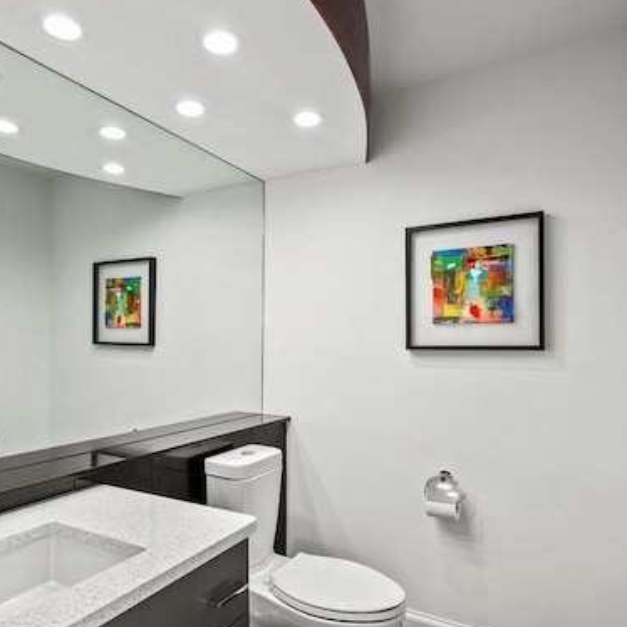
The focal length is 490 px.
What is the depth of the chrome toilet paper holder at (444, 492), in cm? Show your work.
Opposite edges: (444, 470), (444, 519)
True span ≈ 20.4 cm
Span in the image = 519 − 470 = 49 px
Distance = focal length × true span / span in the image = 490 × 20.4 / 49 = 204.0 cm
